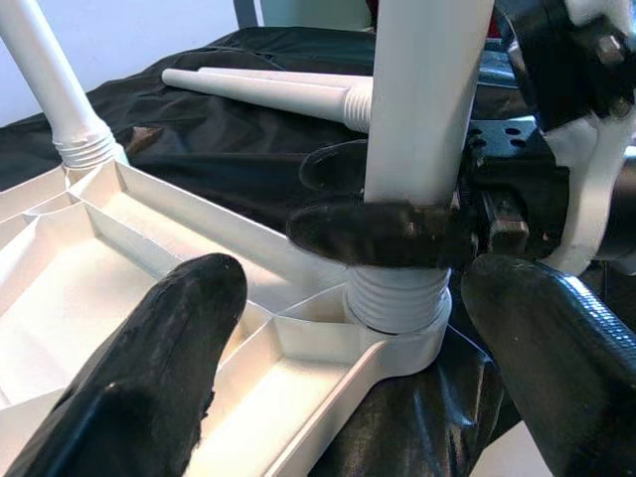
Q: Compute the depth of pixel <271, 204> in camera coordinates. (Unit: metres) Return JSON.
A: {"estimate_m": 0.313}
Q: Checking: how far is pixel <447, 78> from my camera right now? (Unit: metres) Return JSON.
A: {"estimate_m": 0.127}
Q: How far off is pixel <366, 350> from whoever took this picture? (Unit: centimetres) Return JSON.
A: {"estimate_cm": 18.8}
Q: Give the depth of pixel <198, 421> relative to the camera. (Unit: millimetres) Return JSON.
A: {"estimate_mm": 76}
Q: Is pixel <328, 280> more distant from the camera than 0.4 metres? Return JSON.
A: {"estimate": false}
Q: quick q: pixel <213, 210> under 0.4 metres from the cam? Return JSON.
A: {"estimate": true}
